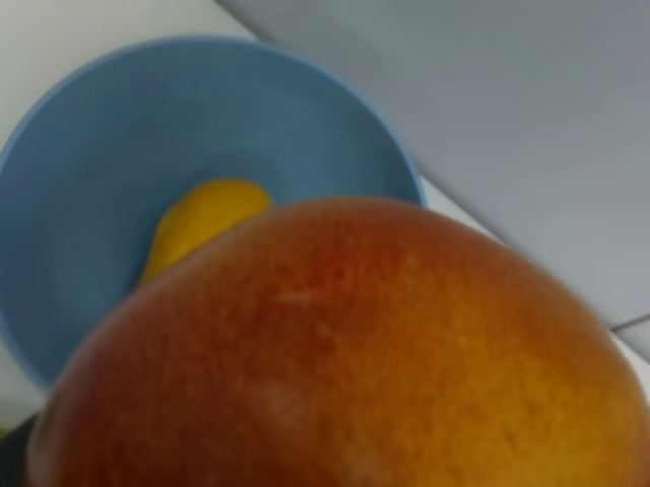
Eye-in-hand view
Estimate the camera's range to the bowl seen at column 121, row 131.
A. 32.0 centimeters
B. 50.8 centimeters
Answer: A.
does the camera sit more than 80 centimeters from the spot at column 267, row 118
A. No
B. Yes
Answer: A.
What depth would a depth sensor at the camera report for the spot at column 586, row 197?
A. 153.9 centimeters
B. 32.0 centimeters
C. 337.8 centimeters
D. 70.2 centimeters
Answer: B.
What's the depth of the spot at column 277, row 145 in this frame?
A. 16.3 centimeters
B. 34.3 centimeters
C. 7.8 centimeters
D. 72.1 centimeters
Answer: B.
